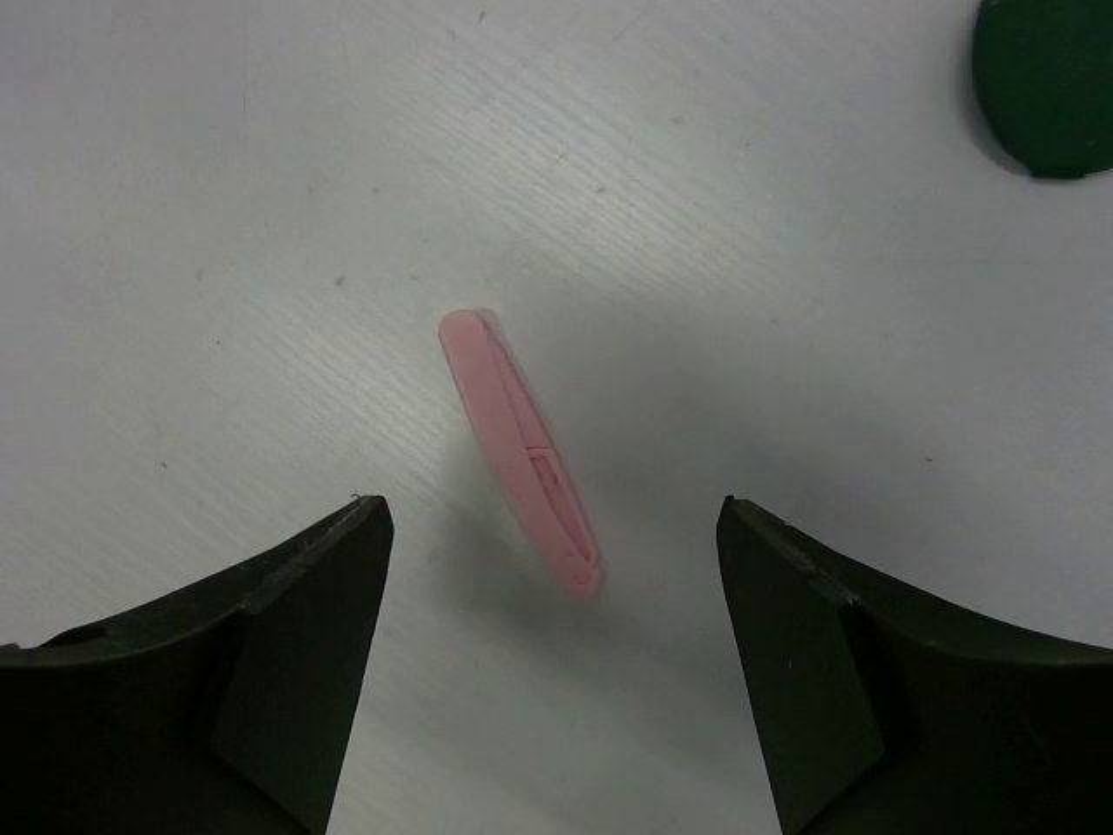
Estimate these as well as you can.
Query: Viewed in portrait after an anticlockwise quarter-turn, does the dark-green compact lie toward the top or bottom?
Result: Top
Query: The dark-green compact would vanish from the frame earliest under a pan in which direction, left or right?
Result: Left
